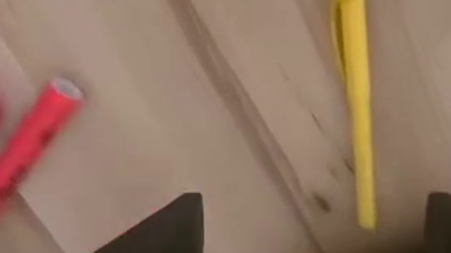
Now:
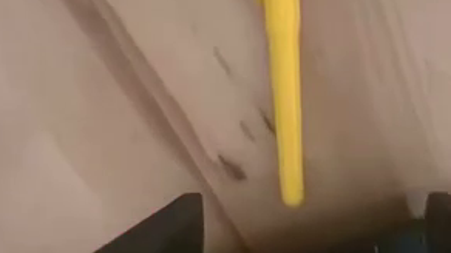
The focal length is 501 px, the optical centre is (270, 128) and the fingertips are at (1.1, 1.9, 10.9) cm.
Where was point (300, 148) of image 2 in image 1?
[372, 184]
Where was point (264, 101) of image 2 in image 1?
[346, 150]
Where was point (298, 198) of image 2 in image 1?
[372, 222]
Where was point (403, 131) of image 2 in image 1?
[448, 170]
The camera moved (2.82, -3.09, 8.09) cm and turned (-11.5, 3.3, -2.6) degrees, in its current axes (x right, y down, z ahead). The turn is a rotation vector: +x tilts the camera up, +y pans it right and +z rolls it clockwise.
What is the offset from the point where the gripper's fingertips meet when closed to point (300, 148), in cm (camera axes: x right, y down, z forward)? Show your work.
In image 1: (372, 184)
Lens distortion: small
Corrected for the turn = (372, 184) rotated by (11.5, -3.3, 2.6) degrees = (342, 87)
Parallax in y = 87 - 148 = -61 px
Pixels from centre = 87 - 128 = -41 px
Depth = (focal length * move down - pixels from centre * move ahead) / parallax = (501 * (-3.09) - (-41) * 8.09) / (-61) = (-1548.09 - (-331.69)) / (-61) = -1216.4 / (-61) = 19.9 cm
Right of the camera = (x - centre x) * depth / focal length = (300 - 270) * 19.9 / 501 = 1.2 cm
Down from the camera = (y - centre y) * depth / focal length = (148 - 128) * 19.9 / 501 = 0.8 cm
From the fingertips = (right, down, depth) - fingertips = (1.2, 0.8, 19.9) - (1.1, 1.9, 10.9) = (0.1, -1.1, 9.0) cm
Between the fingers? no
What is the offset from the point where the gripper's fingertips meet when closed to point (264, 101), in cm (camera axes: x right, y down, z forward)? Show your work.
In image 1: (346, 150)
Lens distortion: small
Corrected for the turn = (346, 150) rotated by (11.5, -3.3, 2.6) degrees = (318, 52)
Parallax in x = 318 - 264 = 54 px
Pixels from centre = 318 - 270 = 48 px
Depth = (focal length * move right - pixels from centre * move ahead) / parallax = (501 * 2.82 - 48 * 8.09) / 54 = (1412.82 - 388.32) / 54 = 1024.5 / 54 = 19.0 cm
Right of the camera = (x - centre x) * depth / focal length = (264 - 270) * 19.0 / 501 = -0.2 cm
Down from the camera = (y - centre y) * depth / focal length = (101 - 128) * 19.0 / 501 = -1.0 cm
From the fingertips = (right, down, depth) - fingertips = (-0.2, -1.0, 19.0) - (1.1, 1.9, 10.9) = (-1.3, -2.9, 8.1) cm
Between the fingers? no
